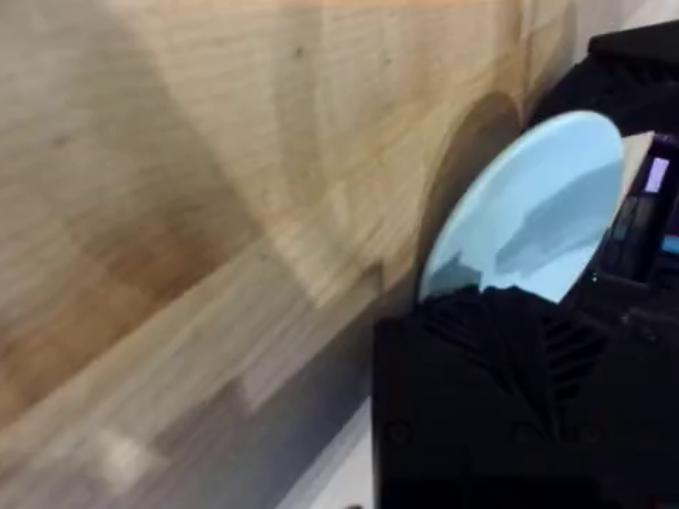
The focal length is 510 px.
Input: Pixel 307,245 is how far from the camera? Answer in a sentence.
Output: It's 12.3 centimeters away.
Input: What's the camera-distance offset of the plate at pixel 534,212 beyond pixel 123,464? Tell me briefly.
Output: By about 10.0 centimeters.
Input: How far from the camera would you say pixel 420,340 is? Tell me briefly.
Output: Depth: 15.7 centimeters.
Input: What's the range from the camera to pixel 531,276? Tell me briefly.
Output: 21.1 centimeters or so.
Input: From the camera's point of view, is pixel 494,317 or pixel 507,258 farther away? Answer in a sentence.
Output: Pixel 507,258 is further away.
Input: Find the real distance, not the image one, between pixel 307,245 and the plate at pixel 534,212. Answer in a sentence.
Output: I get 10.9 centimeters.
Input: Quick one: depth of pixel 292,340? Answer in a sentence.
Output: The camera is 12.8 centimeters from pixel 292,340.
